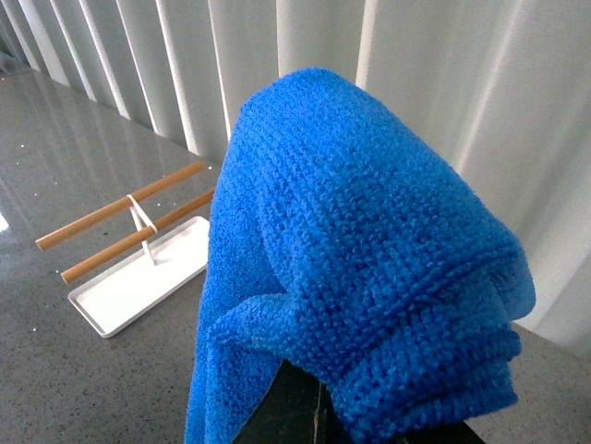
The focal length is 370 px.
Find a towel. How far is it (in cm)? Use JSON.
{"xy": [368, 268], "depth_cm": 6.6}
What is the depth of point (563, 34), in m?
0.346
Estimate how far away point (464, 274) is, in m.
0.064
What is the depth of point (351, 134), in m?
0.080
